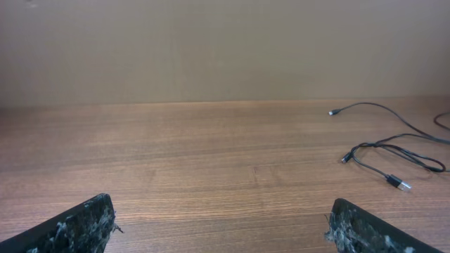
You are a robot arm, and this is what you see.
Operator: Lateral offset, tool tip to the smaller plug @ (397,183)?
Options: left by 25.9 centimeters | right by 25.9 centimeters
Robot: right by 25.9 centimeters
Operator: how far till the fingertips are even with the smaller plug @ (397,183)
Options: 19.8 centimeters | 9.3 centimeters
Robot: 19.8 centimeters
